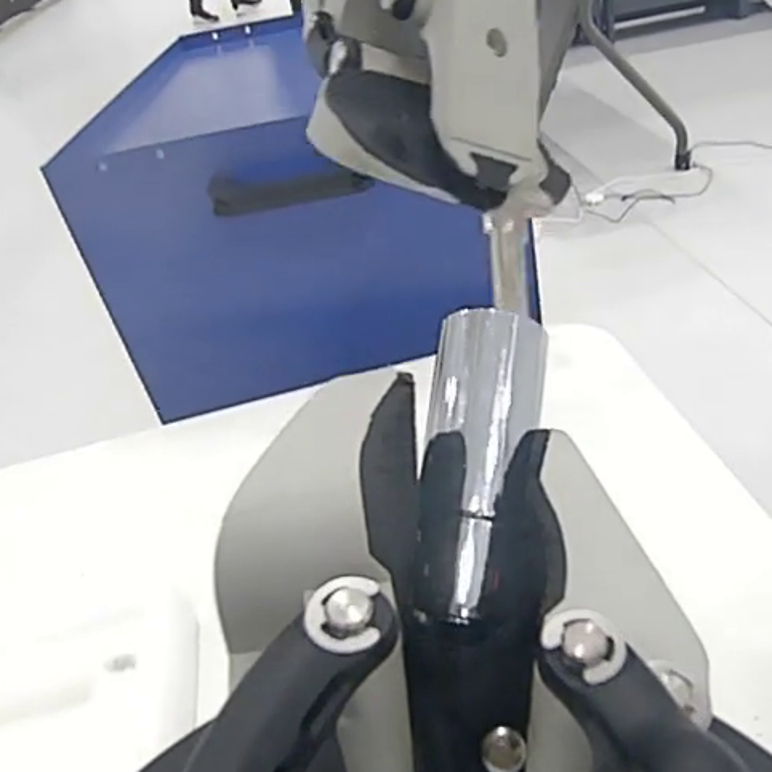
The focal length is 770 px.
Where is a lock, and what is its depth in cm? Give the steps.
Pixel: (481, 426)
Edge pixels: (454, 583), (500, 308)
Size in the image = √((500 - 454)² + (583 - 308)²) = 279 px
True size ≈ 4.4 cm
Depth = focal length · true size / size in the image = 770 · 4.4 / 279 = 12.1 cm
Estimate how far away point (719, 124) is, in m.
2.967
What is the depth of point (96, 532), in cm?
58.4
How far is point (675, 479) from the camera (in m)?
0.541
